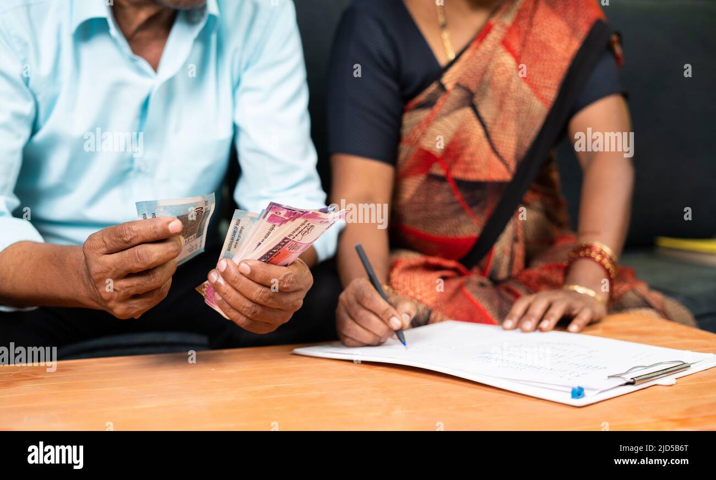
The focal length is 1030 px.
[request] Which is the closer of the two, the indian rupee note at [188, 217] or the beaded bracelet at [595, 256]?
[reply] The indian rupee note.
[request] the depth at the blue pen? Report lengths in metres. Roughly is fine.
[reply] Roughly 1.3 metres.
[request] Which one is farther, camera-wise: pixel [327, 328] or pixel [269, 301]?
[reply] Pixel [327, 328].
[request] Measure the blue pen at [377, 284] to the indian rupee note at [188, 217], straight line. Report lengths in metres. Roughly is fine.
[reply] Roughly 0.3 metres.
